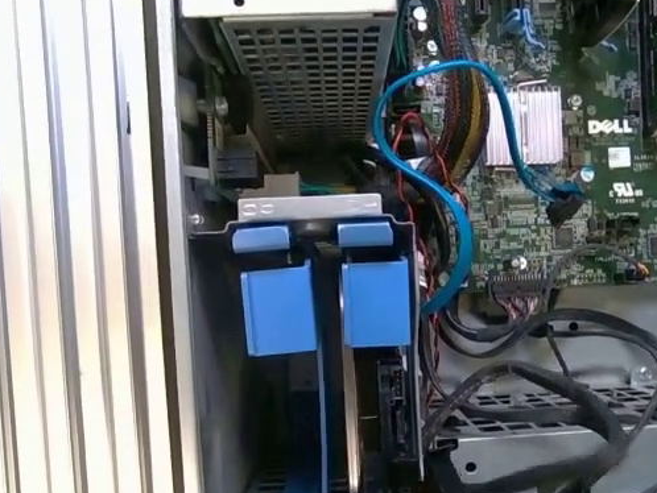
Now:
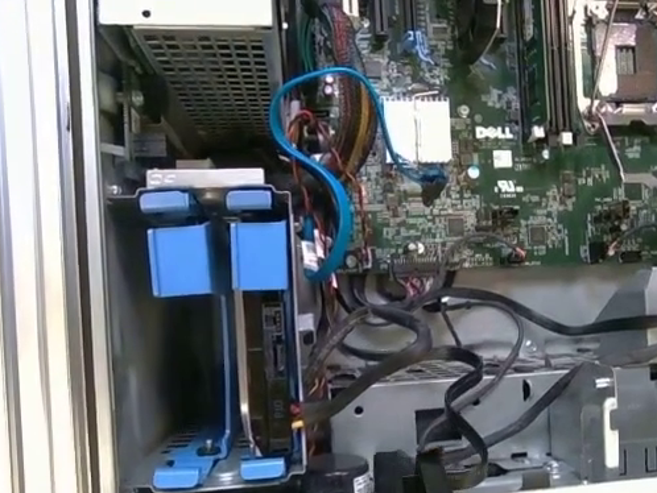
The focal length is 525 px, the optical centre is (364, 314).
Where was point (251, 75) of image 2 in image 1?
[353, 72]
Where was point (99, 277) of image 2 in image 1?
[185, 337]
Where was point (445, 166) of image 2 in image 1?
[552, 168]
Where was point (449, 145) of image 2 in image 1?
[559, 143]
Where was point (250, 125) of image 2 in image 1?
[336, 128]
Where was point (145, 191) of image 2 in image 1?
[238, 226]
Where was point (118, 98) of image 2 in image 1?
[199, 107]
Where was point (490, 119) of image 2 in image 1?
[605, 110]
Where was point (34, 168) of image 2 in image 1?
[93, 177]
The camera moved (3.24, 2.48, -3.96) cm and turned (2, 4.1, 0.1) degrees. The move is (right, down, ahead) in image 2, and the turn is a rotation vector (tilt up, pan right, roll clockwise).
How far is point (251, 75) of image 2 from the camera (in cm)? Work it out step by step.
In image 1: (353, 72)
Lens distortion: small
Without the rotation = (353, 72) rotated by (-2, -4.1, -0.1) degrees = (315, 93)
Shift in x = 315 - 251 = 64 px
Pixels from centre = 315 - 364 = -49 px
Depth = (focal length × move right - pixels from centre × move ahead) / shift = (525 × 3.24 - (-49) × (-3.96)) / 64 = (1701 - 194.04) / 64 = 1506.96 / 64 = 23.5 cm
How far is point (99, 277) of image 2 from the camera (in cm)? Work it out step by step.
In image 1: (185, 337)
Lens distortion: small
Without the rotation = (185, 337) rotated by (-2, -4.1, -0.1) degrees = (142, 357)
Shift in y = 357 - 277 = 80 px
Pixels from centre = 357 - 314 = 43 px
Depth = (focal length × move down - pixels from centre × move ahead) / shift = (525 × 2.48 - 43 × (-3.96)) / 80 = (1302 - (-170.28)) / 80 = 1472.28 / 80 = 18.4 cm
